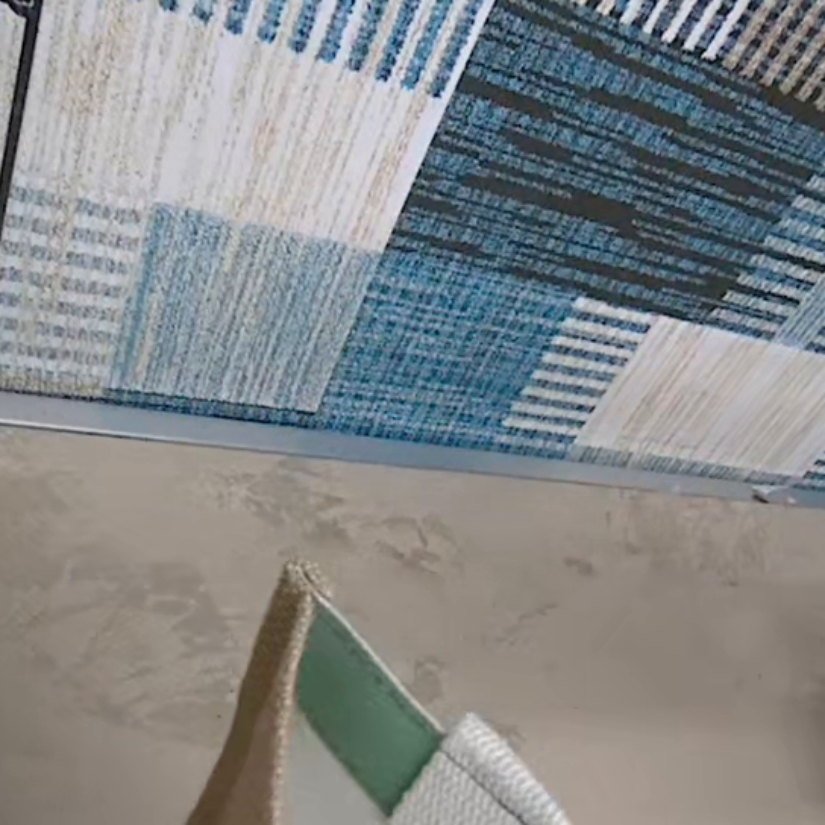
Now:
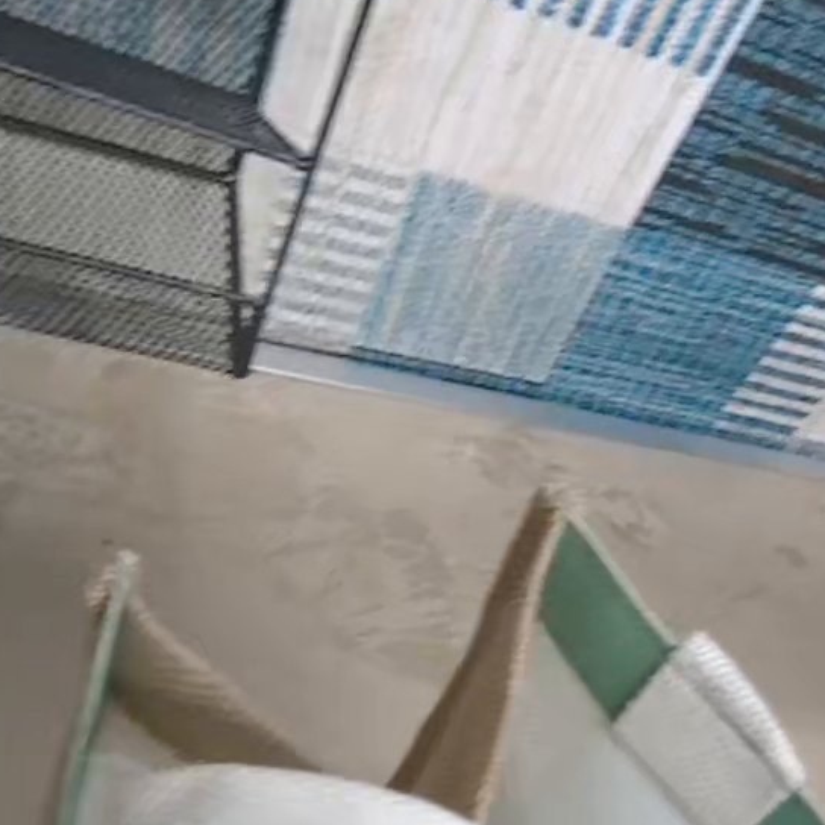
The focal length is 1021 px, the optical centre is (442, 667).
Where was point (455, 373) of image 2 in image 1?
[223, 409]
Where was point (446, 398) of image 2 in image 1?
[210, 437]
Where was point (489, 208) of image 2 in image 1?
[233, 239]
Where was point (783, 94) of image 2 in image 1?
[518, 114]
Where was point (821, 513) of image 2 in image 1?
[605, 519]
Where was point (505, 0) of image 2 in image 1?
[220, 25]
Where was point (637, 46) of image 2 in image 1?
[366, 68]
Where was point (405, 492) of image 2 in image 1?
[170, 542]
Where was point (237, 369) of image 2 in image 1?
out of view
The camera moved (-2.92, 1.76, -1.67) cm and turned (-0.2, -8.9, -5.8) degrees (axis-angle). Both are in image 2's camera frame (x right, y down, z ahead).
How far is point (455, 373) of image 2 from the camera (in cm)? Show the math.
In image 1: (223, 409)
Lens distortion: small, but non-square pixels can throw off triangulation
Depth by eye ≈ 63.4 cm
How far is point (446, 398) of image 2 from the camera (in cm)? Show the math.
In image 1: (210, 437)
Lens distortion: small, but non-square pixels can throw off triangulation
Depth by eye ≈ 59.9 cm
